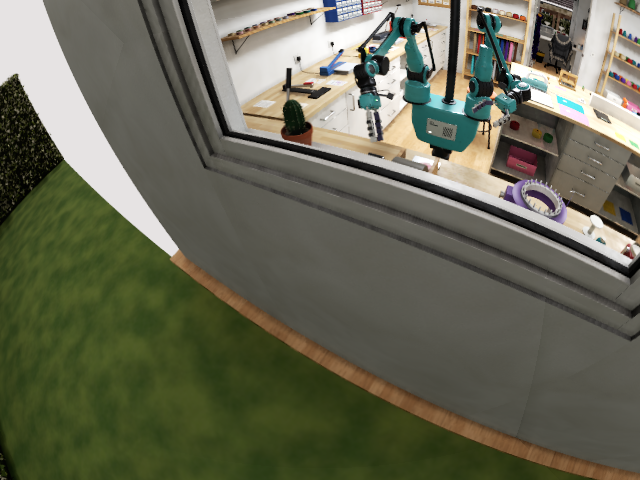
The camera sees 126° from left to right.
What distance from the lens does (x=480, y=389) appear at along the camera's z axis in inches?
34.26

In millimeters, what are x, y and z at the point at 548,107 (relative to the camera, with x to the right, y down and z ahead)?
(1790, -1038, 1613)

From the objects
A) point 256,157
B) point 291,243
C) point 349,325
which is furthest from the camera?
point 349,325

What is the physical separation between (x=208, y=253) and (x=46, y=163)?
776.4cm

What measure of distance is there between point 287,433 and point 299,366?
0.483 meters

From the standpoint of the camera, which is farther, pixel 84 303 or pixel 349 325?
pixel 84 303

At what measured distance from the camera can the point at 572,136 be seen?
1599 mm

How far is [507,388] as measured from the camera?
0.748 metres

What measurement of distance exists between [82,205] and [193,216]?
421.7cm

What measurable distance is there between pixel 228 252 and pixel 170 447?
1591 mm

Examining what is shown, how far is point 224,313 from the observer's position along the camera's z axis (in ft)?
7.278

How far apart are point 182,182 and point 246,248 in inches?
14.59

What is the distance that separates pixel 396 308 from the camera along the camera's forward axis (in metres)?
0.780

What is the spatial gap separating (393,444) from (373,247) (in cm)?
153.9

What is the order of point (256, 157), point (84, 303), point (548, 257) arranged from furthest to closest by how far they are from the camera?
point (84, 303), point (256, 157), point (548, 257)

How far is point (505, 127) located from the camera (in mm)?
2131

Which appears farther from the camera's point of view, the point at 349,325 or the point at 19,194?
the point at 19,194

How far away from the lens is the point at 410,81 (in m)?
1.375

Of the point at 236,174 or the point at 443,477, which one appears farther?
the point at 443,477

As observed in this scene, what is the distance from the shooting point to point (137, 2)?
42.5cm

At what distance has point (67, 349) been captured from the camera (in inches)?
81.88

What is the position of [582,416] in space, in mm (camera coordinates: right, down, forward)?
(930, 625, 587)

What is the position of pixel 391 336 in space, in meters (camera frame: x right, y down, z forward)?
(0.248, 0.334, 0.949)
